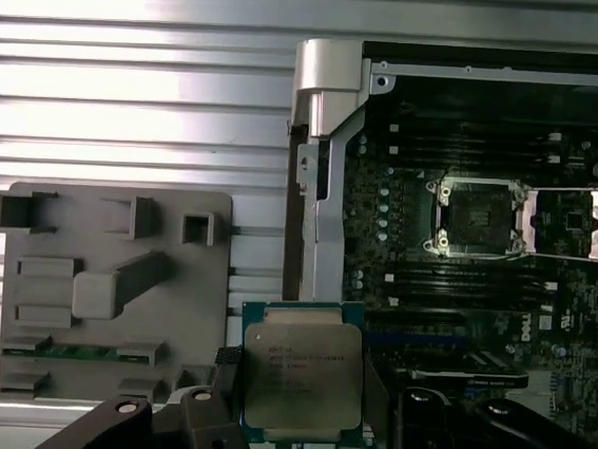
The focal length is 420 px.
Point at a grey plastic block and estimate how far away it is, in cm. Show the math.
Location: (164, 284)
Edges: (3, 289), (226, 297)
Size in pixels = sqrt((226 - 3)^2 + (297 - 289)^2) = 223 px
Physical size ≈ 21.8 cm
Depth = focal length * physical size / size in pixels = 420 * 21.8 / 223 = 41.1 cm
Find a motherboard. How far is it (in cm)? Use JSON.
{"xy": [480, 203], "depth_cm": 38.7}
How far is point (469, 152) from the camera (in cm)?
38.8
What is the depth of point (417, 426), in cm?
9.7
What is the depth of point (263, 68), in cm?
41.5
